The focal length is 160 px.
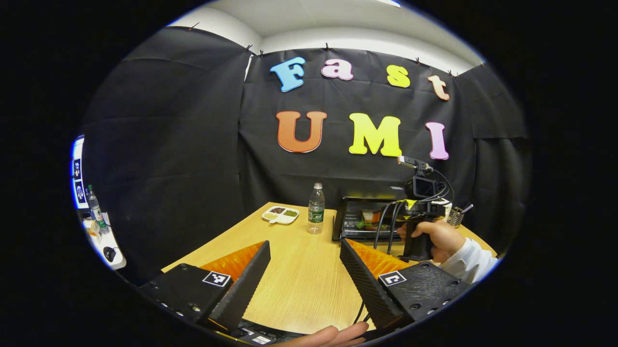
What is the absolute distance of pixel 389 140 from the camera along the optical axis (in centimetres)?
82.2

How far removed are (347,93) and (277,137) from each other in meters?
0.554

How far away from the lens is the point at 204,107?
0.617m

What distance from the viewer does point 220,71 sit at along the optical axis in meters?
0.612

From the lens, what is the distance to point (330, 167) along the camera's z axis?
87.5 centimetres

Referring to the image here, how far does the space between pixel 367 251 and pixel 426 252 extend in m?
0.200

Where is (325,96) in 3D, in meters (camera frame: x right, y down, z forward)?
(0.111, -0.568, 0.850)

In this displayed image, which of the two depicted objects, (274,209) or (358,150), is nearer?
(274,209)

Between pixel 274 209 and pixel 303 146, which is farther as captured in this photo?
pixel 303 146

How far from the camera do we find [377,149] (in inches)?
33.14

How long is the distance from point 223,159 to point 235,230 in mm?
495

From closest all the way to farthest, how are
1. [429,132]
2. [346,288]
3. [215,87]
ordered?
1. [346,288]
2. [215,87]
3. [429,132]

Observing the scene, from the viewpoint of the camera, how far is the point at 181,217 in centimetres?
57.4

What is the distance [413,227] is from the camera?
232 mm

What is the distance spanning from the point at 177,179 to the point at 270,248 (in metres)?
0.593

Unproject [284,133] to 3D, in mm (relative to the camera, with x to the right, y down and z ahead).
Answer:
(-140, -292, 888)

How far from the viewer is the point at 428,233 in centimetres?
19.7

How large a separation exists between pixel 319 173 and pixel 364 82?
2.502 feet

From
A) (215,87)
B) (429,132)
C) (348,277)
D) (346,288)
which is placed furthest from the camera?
(429,132)

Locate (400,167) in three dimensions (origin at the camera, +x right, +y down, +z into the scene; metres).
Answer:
(0.562, -0.058, 0.812)

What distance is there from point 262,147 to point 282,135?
0.147 metres

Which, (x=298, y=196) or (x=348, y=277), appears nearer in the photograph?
(x=348, y=277)

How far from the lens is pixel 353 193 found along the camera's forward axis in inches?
19.01
